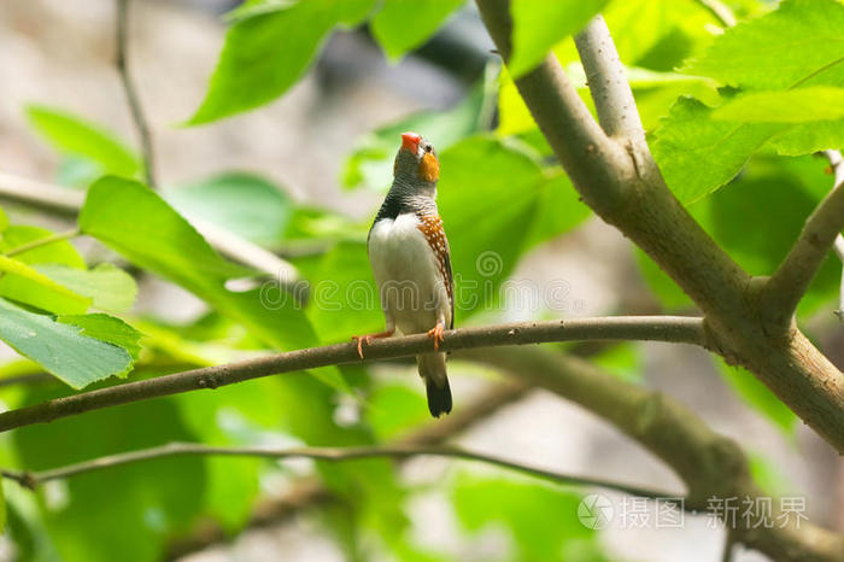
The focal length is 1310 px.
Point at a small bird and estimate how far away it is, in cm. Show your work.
Pixel: (414, 263)
Edge pixels: (404, 133), (433, 415)
Span in pixels = √((433 − 404)² + (415 − 133)²) = 283 px
Real span ≈ 10.8 cm
Depth = focal length × real span ÷ span in pixels = 1310 × 10.8 ÷ 283 = 50.0 cm
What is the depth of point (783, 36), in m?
0.350
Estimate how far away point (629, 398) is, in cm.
55.6
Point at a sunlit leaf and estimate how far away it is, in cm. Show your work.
Pixel: (192, 262)
Edge pixels: (88, 192), (344, 385)
Span in pixels = √((344 − 88)² + (385 − 192)²) = 321 px
Real span ≈ 10.2 cm
Depth = focal length × real span ÷ span in pixels = 1310 × 10.2 ÷ 321 = 41.6 cm
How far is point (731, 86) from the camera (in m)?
0.360
